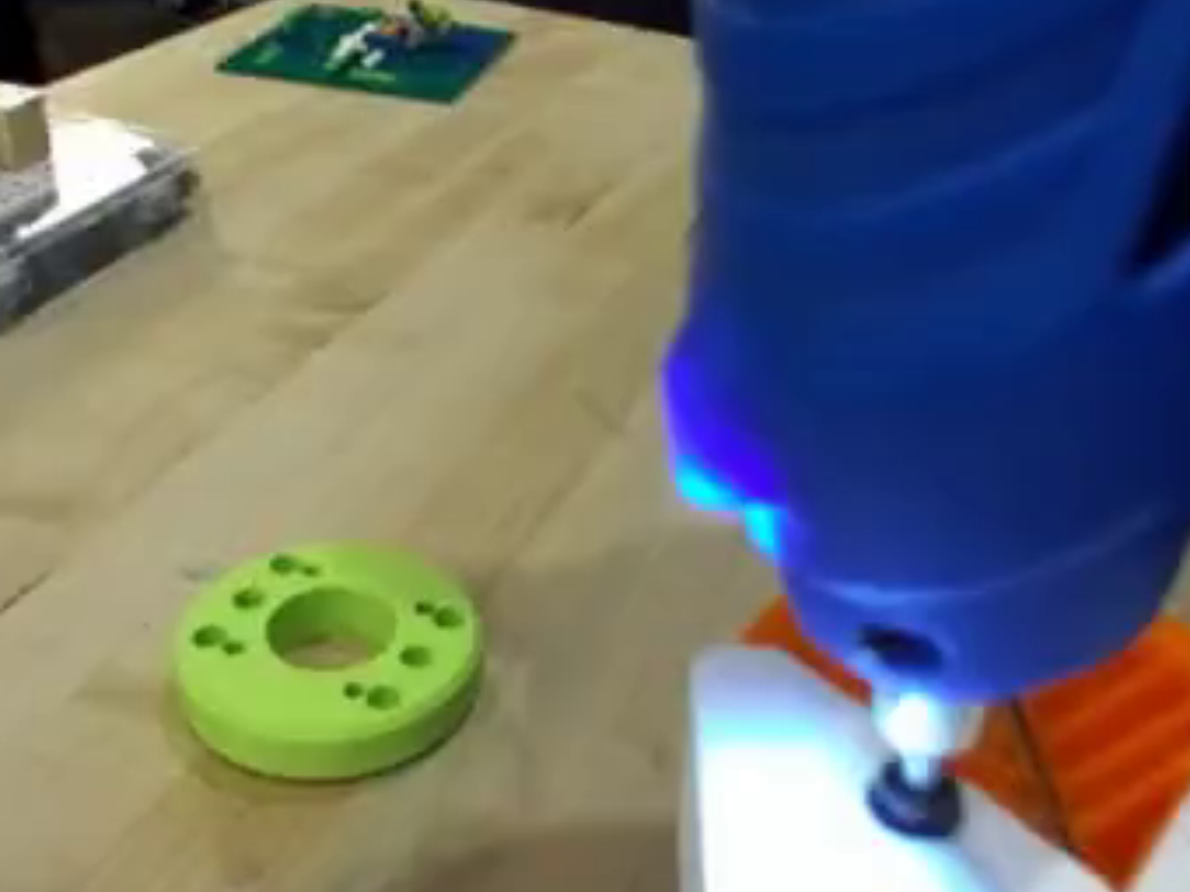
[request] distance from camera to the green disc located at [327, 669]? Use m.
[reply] around 0.386m
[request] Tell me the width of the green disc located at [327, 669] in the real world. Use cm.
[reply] around 8.7cm
